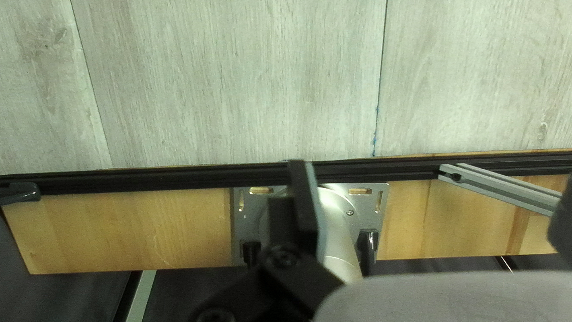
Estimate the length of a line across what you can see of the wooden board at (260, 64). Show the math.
Real size ≈ 30.4 cm
Opposite edges: (89, 64), (379, 64)
Size in the image = 379 − 89 = 290 px
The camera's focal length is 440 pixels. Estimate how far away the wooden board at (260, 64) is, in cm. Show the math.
Depth = focal length × real size ÷ size in the image = 440 × 30.4 ÷ 290 = 46.1 cm
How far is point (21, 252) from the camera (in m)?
0.59
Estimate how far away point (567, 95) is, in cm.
46.5
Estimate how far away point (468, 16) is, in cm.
42.6
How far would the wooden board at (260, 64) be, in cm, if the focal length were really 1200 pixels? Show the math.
Depth = focal length × real size ÷ size in the image = 1200 × 30.4 ÷ 290 = 125.8 cm
